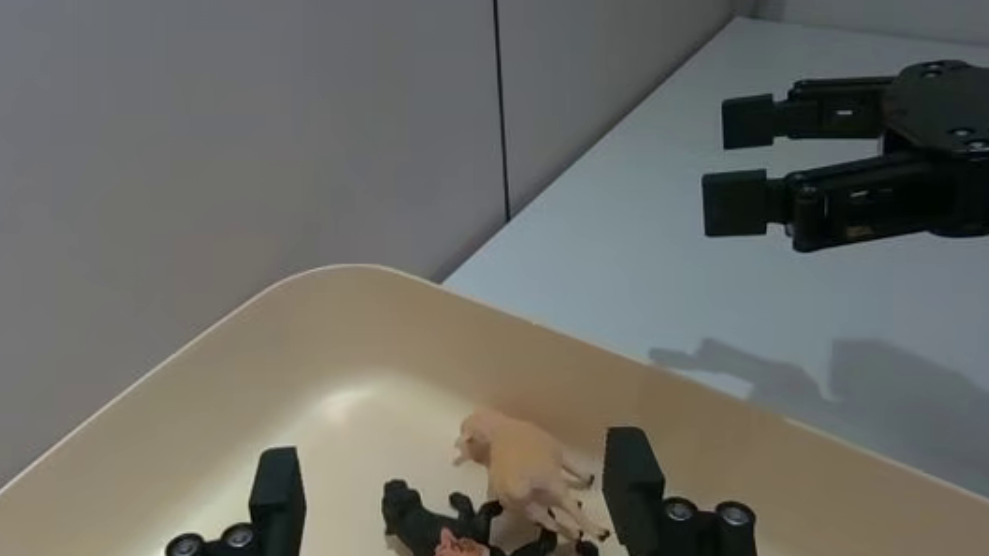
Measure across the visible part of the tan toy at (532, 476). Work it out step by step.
Real span: about 8.4 cm
Edges: (467, 416), (600, 539)
Apparent span = sqrt((600 - 467)^2 + (539 - 416)^2) = 181 px
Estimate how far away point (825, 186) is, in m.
0.206
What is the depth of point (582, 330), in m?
0.450
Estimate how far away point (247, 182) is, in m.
0.337
